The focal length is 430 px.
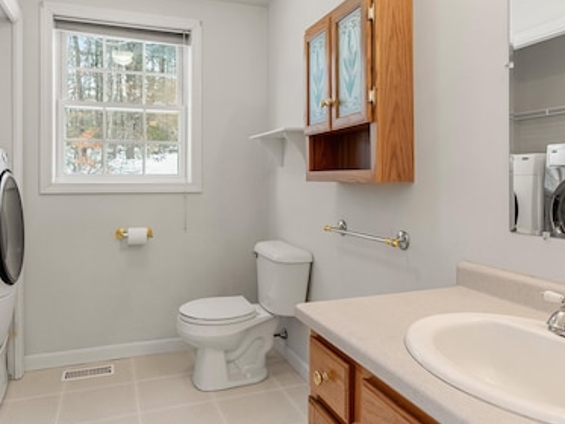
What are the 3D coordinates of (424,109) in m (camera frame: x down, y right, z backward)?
(-0.38, 0.51, -1.56)

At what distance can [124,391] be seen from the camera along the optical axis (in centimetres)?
241

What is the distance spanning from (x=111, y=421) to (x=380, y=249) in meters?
1.54

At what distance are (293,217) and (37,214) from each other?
5.19 feet

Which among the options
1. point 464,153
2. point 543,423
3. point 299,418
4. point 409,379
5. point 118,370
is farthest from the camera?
point 118,370

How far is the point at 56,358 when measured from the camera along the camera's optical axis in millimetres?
2692

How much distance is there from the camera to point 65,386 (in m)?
2.44

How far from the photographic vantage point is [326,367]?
1125 mm

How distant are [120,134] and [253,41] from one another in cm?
114

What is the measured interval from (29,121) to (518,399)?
2.76 meters

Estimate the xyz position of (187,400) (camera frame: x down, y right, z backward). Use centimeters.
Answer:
(99, -51, -233)

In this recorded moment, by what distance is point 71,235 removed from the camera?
2676 millimetres

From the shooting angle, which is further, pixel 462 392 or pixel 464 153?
pixel 464 153

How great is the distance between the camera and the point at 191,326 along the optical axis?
232cm

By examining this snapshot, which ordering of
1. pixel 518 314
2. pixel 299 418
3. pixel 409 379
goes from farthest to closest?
pixel 299 418 → pixel 518 314 → pixel 409 379

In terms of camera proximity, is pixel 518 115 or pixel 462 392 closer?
pixel 462 392

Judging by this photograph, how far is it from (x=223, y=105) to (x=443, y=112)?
1.82m

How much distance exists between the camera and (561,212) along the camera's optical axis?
1153 millimetres

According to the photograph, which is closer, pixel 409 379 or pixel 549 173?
pixel 409 379

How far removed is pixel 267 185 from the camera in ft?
10.1

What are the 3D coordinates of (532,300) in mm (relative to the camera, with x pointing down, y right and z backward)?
(228, 653, -1171)

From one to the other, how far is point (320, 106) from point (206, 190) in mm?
1282

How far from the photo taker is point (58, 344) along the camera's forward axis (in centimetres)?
270
